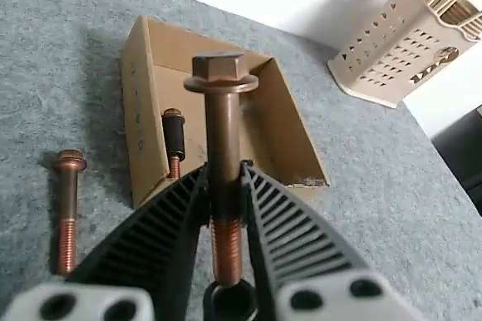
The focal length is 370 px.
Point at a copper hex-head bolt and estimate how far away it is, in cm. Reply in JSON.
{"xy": [222, 76], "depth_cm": 10.3}
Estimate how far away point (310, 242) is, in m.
0.087
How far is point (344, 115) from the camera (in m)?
0.550
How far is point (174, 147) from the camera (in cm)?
29.5
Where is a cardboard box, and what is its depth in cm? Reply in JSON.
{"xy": [159, 51], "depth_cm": 35.9}
